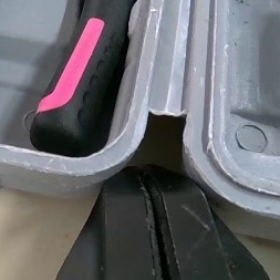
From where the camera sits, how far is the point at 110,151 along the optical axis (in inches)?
3.13

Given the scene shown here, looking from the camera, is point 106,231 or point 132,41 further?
point 132,41

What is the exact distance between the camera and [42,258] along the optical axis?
9.1cm

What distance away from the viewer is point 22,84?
0.104 metres

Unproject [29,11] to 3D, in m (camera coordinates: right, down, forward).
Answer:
(-0.028, -0.033, 0.109)

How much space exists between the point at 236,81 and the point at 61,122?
0.164 ft

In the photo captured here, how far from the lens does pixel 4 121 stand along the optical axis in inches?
3.90

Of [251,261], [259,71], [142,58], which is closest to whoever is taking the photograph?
[251,261]

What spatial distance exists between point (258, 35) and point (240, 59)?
1.1 cm

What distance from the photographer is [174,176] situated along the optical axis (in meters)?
0.085

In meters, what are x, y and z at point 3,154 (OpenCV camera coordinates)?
(-0.025, 0.003, 0.078)

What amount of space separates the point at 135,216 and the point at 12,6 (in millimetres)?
67

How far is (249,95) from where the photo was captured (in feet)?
0.367

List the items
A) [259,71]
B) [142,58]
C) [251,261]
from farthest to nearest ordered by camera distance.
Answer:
[259,71], [142,58], [251,261]

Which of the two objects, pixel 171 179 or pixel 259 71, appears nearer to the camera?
pixel 171 179

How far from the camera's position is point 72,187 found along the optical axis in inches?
3.30

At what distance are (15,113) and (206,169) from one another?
47 mm

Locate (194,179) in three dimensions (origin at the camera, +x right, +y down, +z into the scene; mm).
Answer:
(10, 8, 85)

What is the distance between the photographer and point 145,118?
85 mm

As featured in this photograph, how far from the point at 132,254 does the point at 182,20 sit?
0.055 m

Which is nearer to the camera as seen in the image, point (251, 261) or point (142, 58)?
point (251, 261)

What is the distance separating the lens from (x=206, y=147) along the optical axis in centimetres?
8.2
